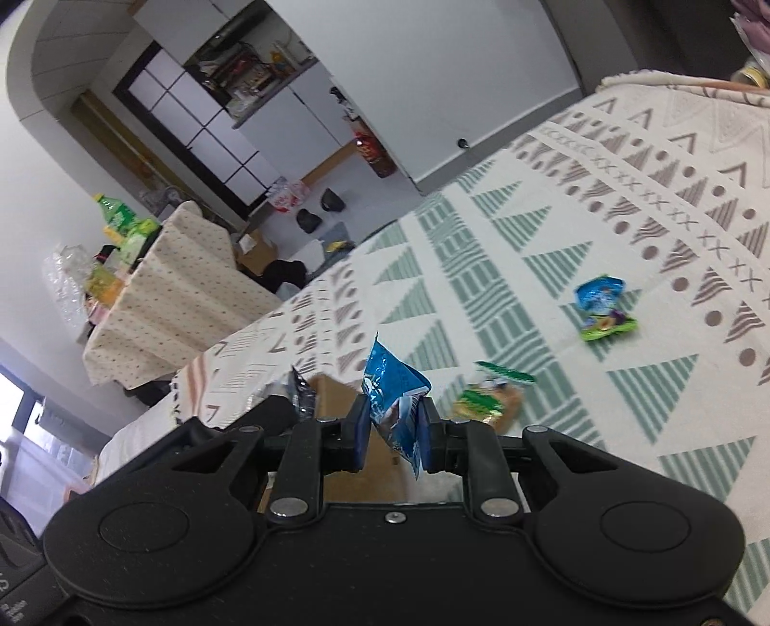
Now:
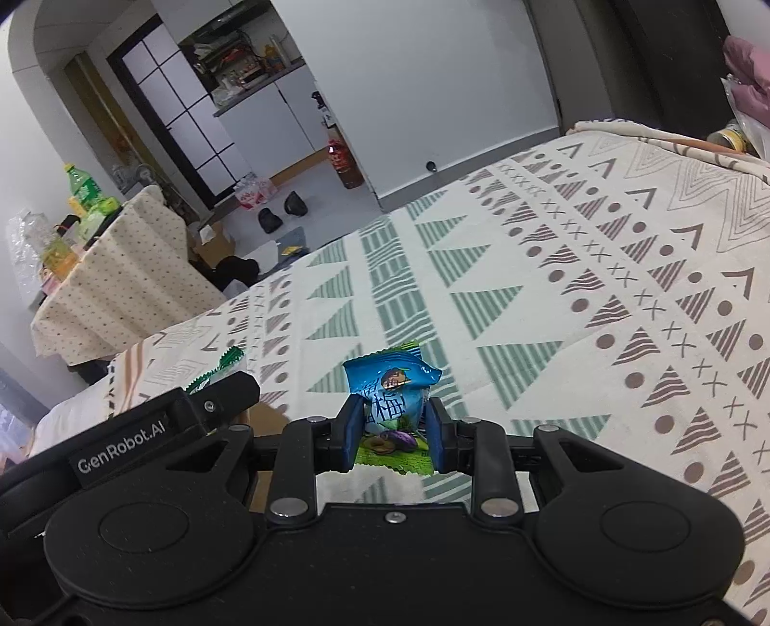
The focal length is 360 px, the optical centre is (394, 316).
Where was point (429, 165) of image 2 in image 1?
[461, 142]
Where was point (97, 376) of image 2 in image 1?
[159, 397]
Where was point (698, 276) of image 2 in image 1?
[752, 212]
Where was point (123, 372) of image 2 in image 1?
[187, 387]
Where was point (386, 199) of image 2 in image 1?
[423, 182]
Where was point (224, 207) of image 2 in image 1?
[259, 215]
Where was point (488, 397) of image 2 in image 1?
[581, 353]
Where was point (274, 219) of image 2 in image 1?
[312, 219]
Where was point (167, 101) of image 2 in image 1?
[183, 122]
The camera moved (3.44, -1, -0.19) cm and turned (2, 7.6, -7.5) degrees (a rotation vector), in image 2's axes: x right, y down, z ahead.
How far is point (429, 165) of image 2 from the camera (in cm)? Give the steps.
Same point in image 1: (461, 142)
Lens distortion: too large to triangulate
Depth by eye ≈ 145.9 cm
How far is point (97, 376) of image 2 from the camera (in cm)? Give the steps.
Same point in image 1: (159, 397)
Lens distortion: too large to triangulate
Depth by eye ≈ 111.3 cm
